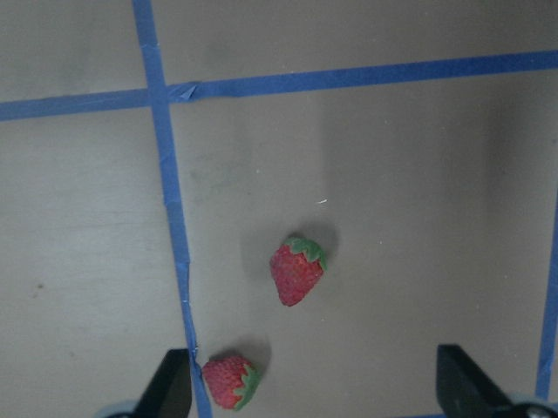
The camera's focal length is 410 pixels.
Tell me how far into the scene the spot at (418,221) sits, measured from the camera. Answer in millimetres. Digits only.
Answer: 249
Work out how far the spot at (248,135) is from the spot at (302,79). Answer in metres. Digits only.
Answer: 0.043
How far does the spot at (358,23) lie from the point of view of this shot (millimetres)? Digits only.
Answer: 219
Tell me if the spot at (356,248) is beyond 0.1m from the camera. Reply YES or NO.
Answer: YES
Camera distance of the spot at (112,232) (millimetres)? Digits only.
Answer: 249
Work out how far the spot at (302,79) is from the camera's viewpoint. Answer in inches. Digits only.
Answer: 8.9
